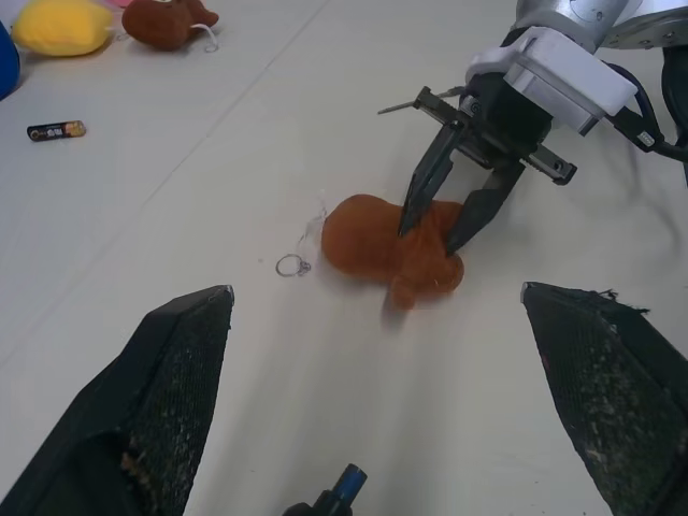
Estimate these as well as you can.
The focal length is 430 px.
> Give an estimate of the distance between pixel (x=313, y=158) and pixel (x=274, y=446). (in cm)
23.6 centimetres.
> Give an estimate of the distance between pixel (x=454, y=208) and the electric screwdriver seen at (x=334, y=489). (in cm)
17.3 centimetres.
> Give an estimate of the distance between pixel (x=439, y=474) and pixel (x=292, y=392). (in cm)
8.7 centimetres.
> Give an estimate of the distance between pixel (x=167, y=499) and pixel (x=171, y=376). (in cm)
1.9 centimetres.
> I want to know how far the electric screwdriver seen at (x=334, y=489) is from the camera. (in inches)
7.6 inches.
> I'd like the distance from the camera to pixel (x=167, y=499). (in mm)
66 millimetres.
